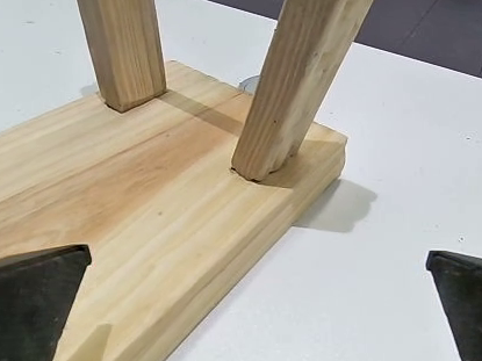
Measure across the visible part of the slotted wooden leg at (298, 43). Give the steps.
Physical span ≈ 3.3 cm
Edges: (275, 32), (340, 64)
Span in the image = √((340 - 275)² + (64 - 32)²) = 72 px
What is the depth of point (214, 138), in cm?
20.2
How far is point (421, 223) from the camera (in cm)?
19.1
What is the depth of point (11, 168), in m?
0.18
